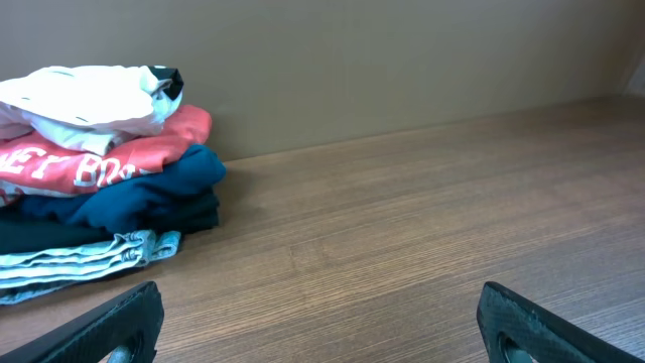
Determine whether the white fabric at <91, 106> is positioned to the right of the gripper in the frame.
no

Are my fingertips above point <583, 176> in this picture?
No.

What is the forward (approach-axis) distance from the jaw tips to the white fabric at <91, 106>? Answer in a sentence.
Along the tool axis, the white fabric at <91, 106> sits beyond the tool tip by 0.258 meters.

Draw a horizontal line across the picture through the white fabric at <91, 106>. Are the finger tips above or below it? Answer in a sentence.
The finger tips appear below the white fabric at <91, 106> in the picture.

